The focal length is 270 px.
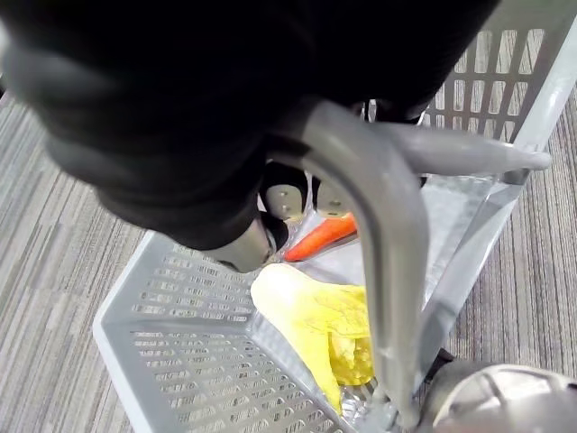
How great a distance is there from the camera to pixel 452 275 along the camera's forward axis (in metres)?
0.165

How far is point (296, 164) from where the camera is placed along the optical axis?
0.228ft

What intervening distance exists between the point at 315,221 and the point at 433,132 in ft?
1.085

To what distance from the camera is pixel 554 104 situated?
0.146 meters

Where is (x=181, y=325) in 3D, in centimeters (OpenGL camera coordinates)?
(-11.1, -10.9, -30.4)

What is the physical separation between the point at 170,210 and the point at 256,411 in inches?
10.01

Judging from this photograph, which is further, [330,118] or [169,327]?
[169,327]

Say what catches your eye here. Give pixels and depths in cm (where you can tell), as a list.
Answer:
- orange carrot (321, 236)
- yellow leafy vegetable (315, 320)
- basket (180, 361): 25.9 cm

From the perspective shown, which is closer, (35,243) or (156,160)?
(156,160)

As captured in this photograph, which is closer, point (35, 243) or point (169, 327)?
point (169, 327)

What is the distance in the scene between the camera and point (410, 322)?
8.4cm

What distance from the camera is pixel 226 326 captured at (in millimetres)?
350

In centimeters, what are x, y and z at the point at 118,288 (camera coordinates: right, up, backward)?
(-15.4, -5.8, -25.7)

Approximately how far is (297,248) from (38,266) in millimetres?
836

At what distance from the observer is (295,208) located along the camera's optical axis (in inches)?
4.26

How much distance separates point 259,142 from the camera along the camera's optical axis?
0.211 feet

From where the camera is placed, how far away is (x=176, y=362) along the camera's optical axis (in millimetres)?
255

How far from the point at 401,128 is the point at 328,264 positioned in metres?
0.314
